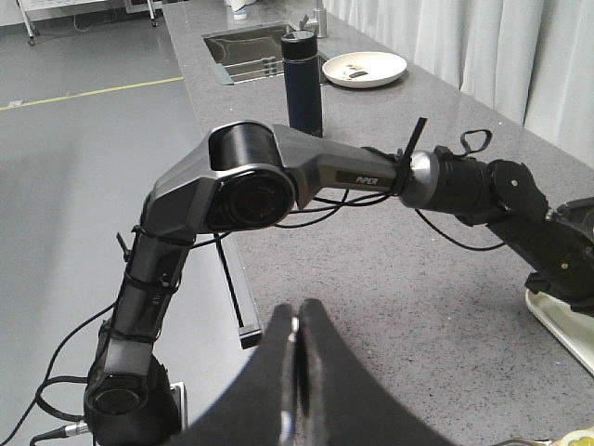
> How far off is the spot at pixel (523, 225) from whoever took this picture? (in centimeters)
I'd estimate 43.8 cm.
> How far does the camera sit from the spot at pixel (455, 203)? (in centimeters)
Around 42.9 cm.
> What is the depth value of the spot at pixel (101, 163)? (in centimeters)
Approximately 276.8 cm.
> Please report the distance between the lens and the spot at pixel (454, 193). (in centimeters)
Looks like 42.2 cm.
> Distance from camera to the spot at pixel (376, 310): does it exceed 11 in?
yes
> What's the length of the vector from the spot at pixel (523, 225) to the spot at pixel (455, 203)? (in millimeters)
Roughly 71 mm.
